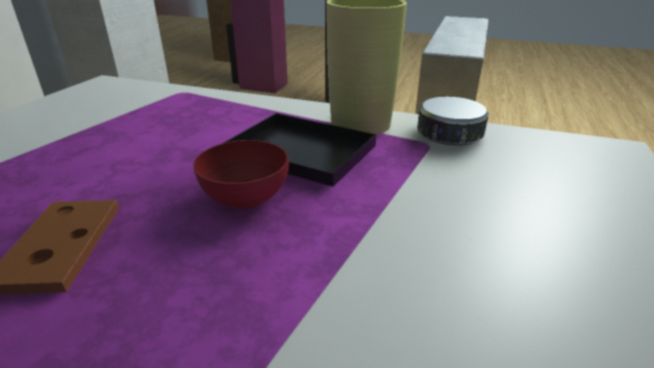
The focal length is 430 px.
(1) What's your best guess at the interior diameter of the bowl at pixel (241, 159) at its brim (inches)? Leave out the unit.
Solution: 3.3
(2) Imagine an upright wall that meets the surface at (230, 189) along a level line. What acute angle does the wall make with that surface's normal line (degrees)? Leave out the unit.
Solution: 85
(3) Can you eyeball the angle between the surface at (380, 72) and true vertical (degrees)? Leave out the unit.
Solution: 3
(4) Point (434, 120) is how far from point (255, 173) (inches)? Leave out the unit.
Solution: 8.9
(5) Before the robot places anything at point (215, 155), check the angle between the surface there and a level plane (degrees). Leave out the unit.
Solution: 82
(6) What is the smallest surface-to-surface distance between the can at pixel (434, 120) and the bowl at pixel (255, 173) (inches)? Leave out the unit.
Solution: 7.9
